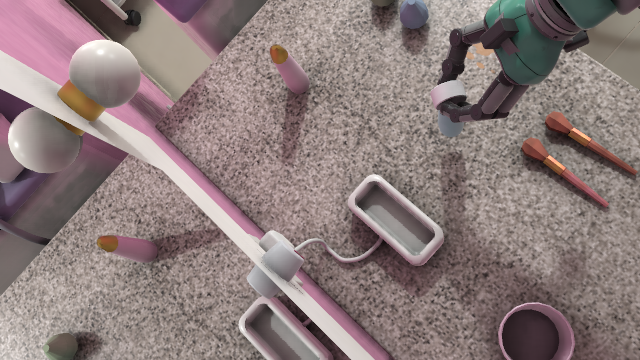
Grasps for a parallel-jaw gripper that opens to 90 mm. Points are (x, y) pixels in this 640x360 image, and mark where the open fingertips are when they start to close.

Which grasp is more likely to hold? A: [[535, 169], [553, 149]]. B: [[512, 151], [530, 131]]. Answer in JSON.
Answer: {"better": "A", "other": "slips"}

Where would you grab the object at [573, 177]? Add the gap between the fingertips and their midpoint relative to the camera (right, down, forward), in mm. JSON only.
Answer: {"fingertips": [[555, 184], [575, 164]], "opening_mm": 36, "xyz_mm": [318, -7, 796]}

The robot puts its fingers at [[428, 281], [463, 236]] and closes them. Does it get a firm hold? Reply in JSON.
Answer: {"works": false, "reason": "slips"}

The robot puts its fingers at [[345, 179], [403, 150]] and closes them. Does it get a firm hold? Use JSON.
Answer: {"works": false, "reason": "misses"}

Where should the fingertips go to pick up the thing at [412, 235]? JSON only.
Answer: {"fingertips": [[374, 242], [419, 201]]}

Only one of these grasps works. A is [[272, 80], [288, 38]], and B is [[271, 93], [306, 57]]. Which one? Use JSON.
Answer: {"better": "A", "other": "misses"}

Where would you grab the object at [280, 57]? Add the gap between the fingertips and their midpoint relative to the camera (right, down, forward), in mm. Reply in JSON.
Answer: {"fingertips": [[265, 77], [302, 44]], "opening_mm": 66, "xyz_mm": [-49, -160, 826]}

